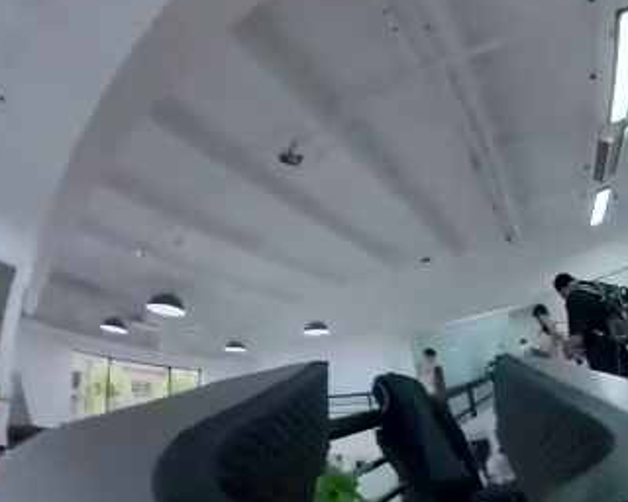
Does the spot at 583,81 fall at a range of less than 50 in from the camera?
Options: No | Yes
No
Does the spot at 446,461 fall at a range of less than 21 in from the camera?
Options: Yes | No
No
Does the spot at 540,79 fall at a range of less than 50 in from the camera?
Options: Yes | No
No
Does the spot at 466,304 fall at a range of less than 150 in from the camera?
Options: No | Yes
No
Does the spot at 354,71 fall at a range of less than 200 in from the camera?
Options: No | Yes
Yes
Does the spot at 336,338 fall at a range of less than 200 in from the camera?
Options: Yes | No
No
